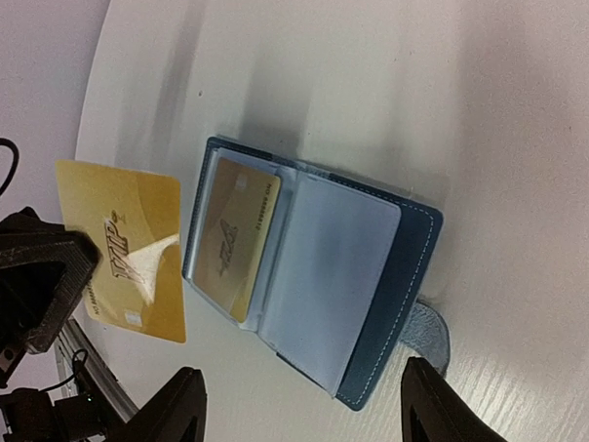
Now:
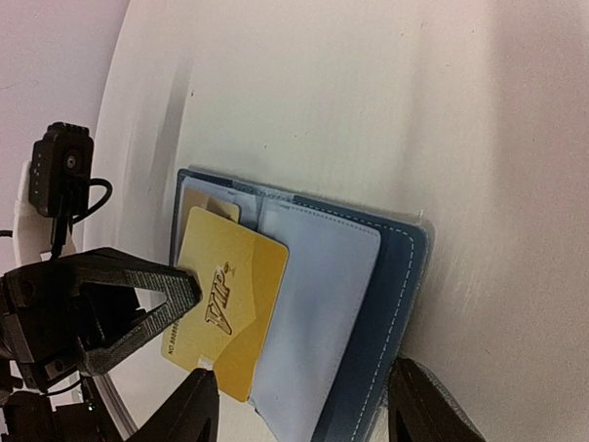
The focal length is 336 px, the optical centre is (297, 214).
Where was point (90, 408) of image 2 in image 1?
[89, 399]
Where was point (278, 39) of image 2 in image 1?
[287, 53]
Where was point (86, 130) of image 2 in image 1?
moved
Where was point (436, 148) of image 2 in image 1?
[419, 146]
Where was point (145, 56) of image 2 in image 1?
[138, 55]
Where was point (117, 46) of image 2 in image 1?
[99, 43]
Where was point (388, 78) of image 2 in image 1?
[383, 93]
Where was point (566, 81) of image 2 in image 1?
[511, 101]
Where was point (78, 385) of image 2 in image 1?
[73, 378]
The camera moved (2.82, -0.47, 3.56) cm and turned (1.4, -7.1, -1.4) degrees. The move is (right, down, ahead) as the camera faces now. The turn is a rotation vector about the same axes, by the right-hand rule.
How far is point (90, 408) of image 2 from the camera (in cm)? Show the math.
Match in image 1: (89, 399)
Lens distortion: too large to triangulate
Depth by eye ≈ 34.3 cm
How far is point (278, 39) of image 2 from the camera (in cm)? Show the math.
Match in image 1: (287, 53)
Lens distortion: too large to triangulate
Depth by eye ≈ 15.0 cm
